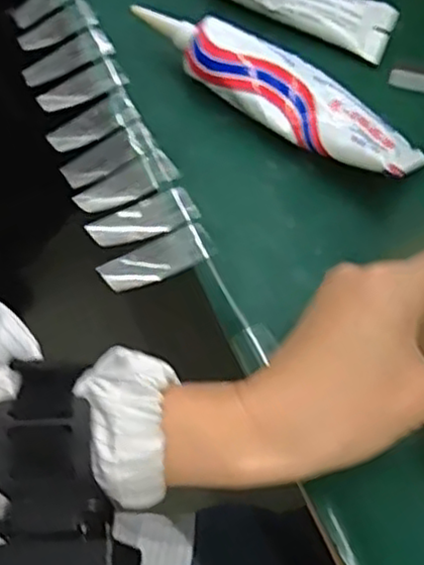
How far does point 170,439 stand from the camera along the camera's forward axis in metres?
0.245

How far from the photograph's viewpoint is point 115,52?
1.409ft

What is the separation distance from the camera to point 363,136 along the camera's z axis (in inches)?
14.33

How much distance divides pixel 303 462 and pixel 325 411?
0.021 metres

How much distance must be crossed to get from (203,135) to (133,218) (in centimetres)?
6.5

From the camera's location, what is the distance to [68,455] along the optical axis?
0.244 metres

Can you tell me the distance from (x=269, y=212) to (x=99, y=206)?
0.089 meters

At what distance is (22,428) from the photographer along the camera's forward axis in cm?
24.2

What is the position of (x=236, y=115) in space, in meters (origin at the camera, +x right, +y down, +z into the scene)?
(0.014, -0.090, 0.401)

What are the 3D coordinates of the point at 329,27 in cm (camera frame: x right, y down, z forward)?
(7.0, -14.7, 43.2)

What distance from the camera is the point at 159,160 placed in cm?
38.3

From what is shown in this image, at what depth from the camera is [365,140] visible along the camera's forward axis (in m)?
0.363

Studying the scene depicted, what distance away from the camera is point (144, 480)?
0.243m

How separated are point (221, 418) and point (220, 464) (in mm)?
17

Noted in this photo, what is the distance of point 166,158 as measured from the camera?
0.384m

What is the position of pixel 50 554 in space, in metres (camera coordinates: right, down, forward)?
(-0.060, 0.102, 0.247)

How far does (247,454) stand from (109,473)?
5.0 cm

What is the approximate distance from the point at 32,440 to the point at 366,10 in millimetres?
331
